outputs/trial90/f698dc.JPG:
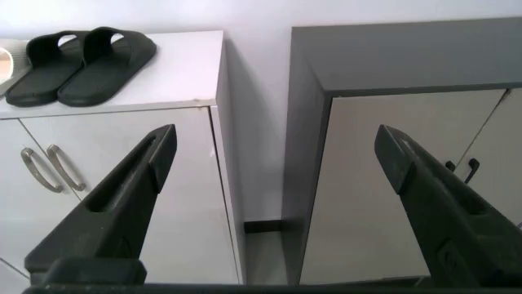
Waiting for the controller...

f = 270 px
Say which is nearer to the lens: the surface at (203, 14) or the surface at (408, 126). surface at (408, 126)
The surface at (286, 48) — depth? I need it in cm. 65.7
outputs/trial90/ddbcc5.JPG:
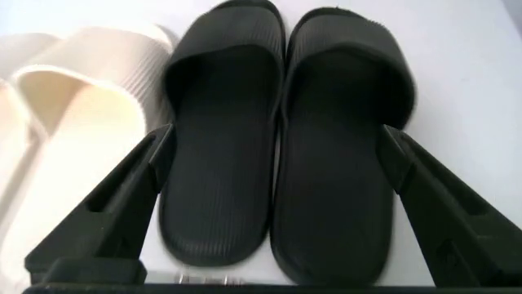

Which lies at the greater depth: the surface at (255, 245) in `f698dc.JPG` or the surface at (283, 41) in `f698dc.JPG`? surface at (255, 245) in `f698dc.JPG`
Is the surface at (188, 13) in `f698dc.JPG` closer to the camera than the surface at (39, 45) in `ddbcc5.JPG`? no
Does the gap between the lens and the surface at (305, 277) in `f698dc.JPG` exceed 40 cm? yes
